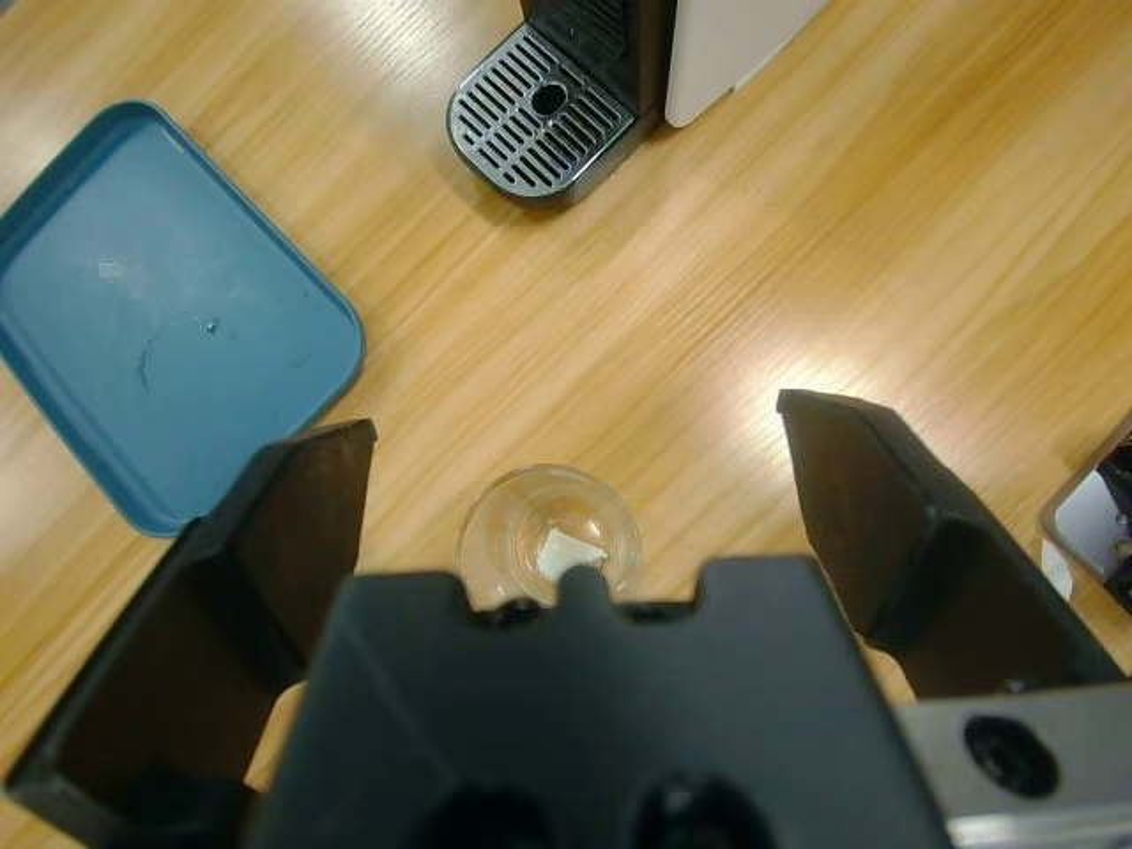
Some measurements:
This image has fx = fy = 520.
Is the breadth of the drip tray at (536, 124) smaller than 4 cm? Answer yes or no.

No.

